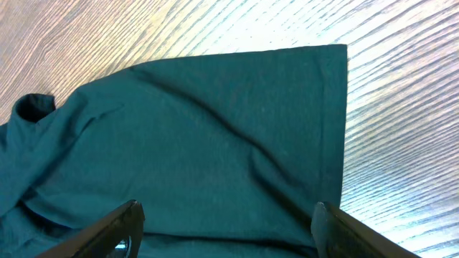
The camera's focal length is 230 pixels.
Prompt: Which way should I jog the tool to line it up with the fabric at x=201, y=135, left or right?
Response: left

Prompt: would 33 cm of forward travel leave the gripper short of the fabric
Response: no

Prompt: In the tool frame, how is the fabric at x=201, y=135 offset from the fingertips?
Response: 2.7 cm left, 3.6 cm down, 14.4 cm forward

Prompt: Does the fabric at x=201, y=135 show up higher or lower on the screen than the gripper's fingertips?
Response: higher

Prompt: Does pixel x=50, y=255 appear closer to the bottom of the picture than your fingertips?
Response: yes

